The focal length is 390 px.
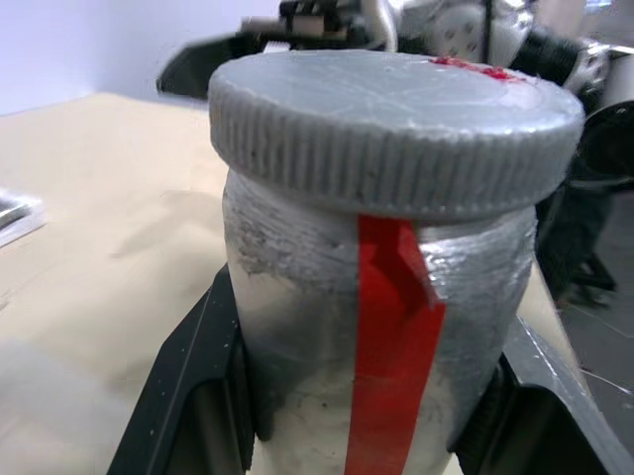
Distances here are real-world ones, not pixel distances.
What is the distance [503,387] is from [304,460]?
35 millimetres

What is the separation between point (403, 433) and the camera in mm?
60

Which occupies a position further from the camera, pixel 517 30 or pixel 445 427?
pixel 517 30

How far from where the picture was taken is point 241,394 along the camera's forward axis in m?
0.06

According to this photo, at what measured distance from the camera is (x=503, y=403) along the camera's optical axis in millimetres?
60

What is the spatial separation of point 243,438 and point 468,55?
27.6 centimetres

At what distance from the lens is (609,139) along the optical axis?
270 millimetres

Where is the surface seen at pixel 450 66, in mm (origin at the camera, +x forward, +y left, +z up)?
(70, -24, 31)

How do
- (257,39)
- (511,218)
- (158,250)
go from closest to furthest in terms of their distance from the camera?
(511,218) < (257,39) < (158,250)

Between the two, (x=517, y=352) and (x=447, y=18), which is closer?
(x=517, y=352)

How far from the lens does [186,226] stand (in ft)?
1.19

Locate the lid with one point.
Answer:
[395, 123]

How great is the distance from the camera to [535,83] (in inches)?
2.60

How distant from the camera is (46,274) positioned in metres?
0.29

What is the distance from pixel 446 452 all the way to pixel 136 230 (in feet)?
1.12

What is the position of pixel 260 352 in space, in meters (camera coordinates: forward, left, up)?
(0.060, 0.009, -0.018)

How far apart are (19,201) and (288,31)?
30.1 cm

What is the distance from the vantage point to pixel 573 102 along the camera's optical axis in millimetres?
61
